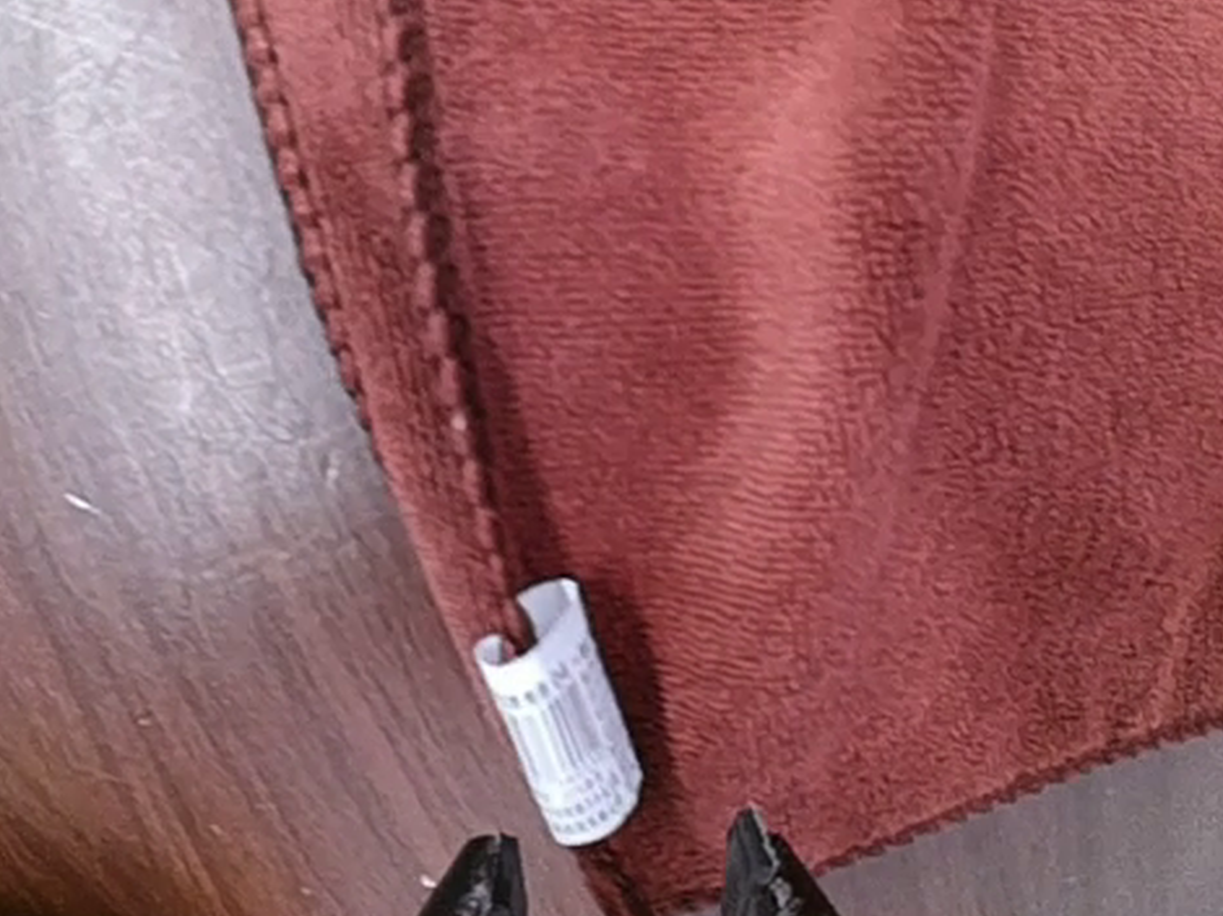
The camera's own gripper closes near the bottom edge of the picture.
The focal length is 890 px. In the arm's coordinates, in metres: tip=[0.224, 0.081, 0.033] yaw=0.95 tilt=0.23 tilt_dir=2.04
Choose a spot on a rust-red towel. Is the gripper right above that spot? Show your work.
Rust-red towel: at (800, 175)
Spot straight below the gripper: (617, 815)
Gap right in the picture ≈ 0.025 m
Gap up in the picture ≈ 0.077 m
Picture right, in the arm's axes = (cos(yaw), sin(yaw)) = (cos(0.95), sin(0.95)) = (0.582, 0.813)
Picture up, in the arm's axes = (-sin(yaw), cos(yaw)) = (-0.813, 0.582)
Move = gap right × picture right + gap up × picture up = 0.025 × (0.582, 0.813) + 0.077 × (-0.813, 0.582) = (-0.048, 0.065) m
Target = tip + move = (0.224, 0.081) + (-0.048, 0.065) = (0.176, 0.146) m
Length of the move = √((-0.048)² + 0.065²) = 0.081 m
Lined up (within 0.02 m)? 0.081 ≥ 0.02, so no
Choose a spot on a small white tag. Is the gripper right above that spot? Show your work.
Small white tag: at (552, 693)
Spot straight below the gripper: (617, 815)
Gap right in the picture ≈ -0.007 m
Gap up in the picture ≈ 0.018 m
Picture right, in the arm's axes = (cos(yaw), sin(yaw)) = (cos(0.95), sin(0.95)) = (0.582, 0.813)
Picture up, in the arm's axes = (-sin(yaw), cos(yaw)) = (-0.813, 0.582)
Move = gap right × picture right + gap up × picture up = -0.007 × (0.582, 0.813) + 0.018 × (-0.813, 0.582) = (-0.019, 0.005) m
Target = tip + move = (0.224, 0.081) + (-0.019, 0.005) = (0.205, 0.086) m
Length of the move = √((-0.019)² + 0.005²) = 0.01965 m
Lined up (within 0.02 m)? 0.01965 < 0.02, so yes
